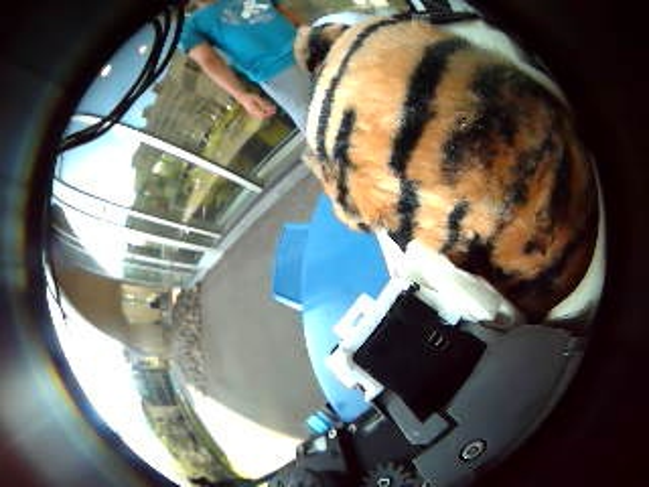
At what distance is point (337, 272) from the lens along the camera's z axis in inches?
13.09

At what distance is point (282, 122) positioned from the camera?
4.056 ft

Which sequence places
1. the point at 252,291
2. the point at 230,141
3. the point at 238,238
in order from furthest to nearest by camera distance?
the point at 238,238, the point at 252,291, the point at 230,141

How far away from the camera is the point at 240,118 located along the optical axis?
1.05m

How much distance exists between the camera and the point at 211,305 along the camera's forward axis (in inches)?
96.47

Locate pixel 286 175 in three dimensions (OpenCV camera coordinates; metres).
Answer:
(-0.375, -0.667, 1.522)

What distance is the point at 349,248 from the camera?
1.075 ft

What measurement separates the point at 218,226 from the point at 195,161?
1180 mm

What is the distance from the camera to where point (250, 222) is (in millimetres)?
1967

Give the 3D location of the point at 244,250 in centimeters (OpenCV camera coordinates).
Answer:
(-109.8, 15.8, 201.8)

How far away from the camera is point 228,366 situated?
1.85 meters

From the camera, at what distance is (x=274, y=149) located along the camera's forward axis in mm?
1445

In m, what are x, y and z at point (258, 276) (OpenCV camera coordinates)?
(-0.757, 0.444, 1.713)

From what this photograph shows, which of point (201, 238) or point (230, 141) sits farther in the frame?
point (201, 238)

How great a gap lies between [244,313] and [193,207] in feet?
5.02

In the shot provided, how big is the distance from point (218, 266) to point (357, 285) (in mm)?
3021

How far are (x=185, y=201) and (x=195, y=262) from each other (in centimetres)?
165.9

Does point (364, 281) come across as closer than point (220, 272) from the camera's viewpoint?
Yes

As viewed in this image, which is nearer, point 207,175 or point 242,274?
point 207,175

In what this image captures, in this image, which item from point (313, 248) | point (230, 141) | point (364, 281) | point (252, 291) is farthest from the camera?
point (252, 291)

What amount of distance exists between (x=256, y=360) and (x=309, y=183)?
7.134 feet

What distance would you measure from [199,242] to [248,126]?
193.2 cm

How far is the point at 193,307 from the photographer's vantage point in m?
2.99
